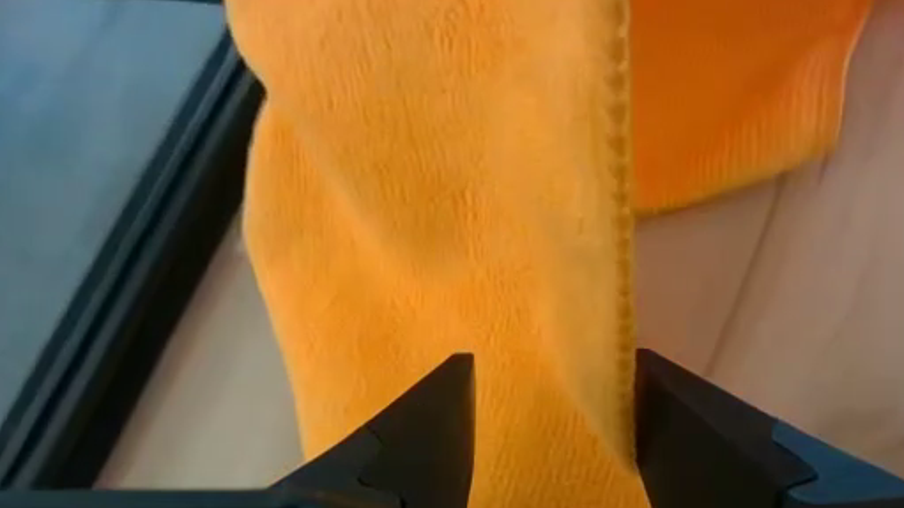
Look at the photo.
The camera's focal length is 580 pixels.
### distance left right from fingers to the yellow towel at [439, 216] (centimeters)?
2.3 centimeters to the left

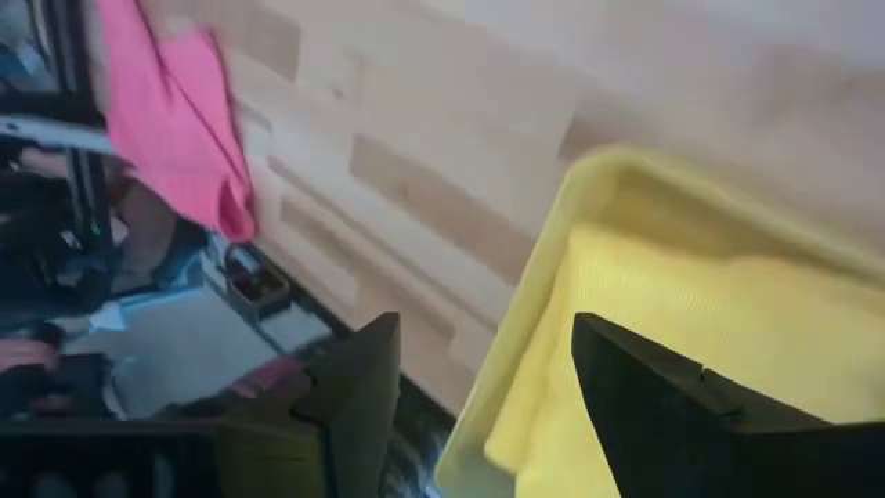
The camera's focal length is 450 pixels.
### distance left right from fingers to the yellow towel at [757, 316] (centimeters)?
12.6 centimeters to the right

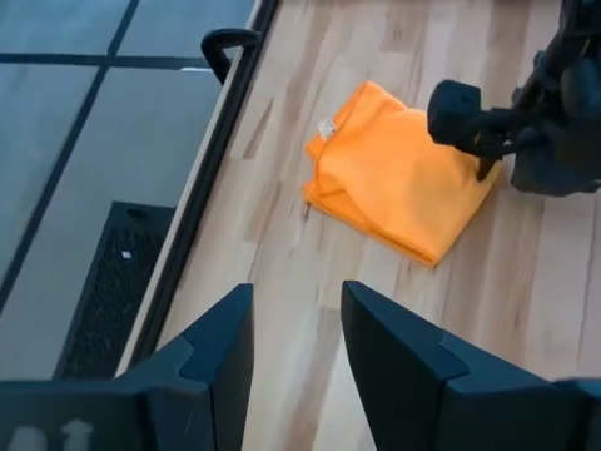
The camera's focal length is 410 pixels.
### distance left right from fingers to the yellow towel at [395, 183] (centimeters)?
15.0 centimeters to the right

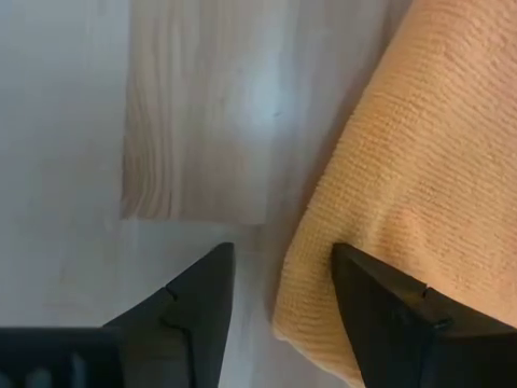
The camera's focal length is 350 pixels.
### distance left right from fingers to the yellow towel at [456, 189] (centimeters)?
5.2 centimeters to the right

